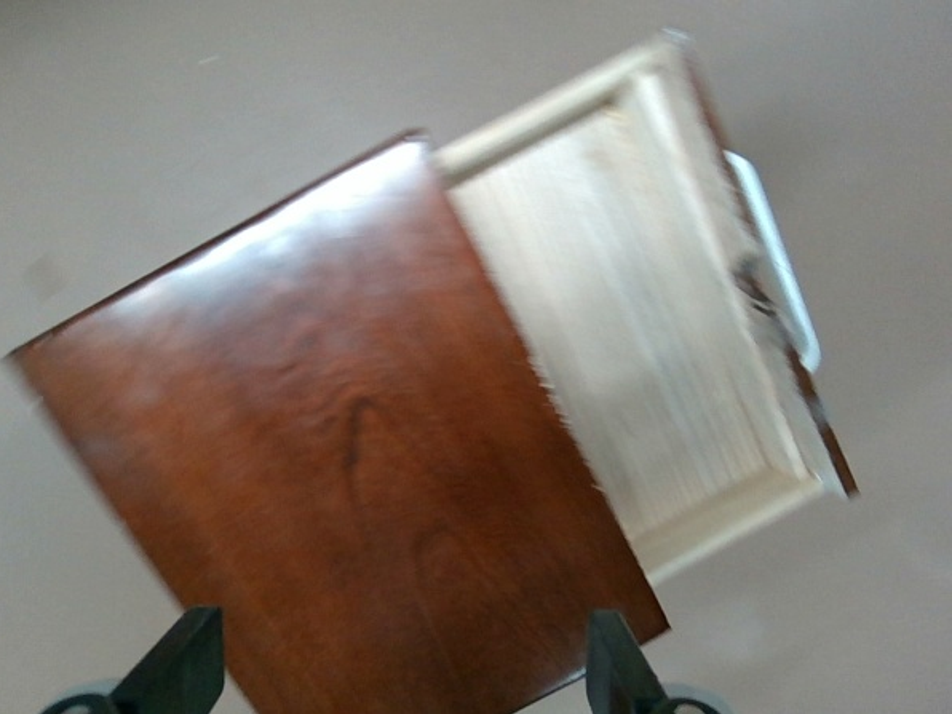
Aiming the tool tip at the drawer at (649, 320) without moving forward requires 15.8 cm right and 8.8 cm up.
Aiming the tool tip at the box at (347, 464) without moving forward requires 4.7 cm left and 0.3 cm up.
The along-axis distance from the fingertips to the box works out to 19.5 cm.
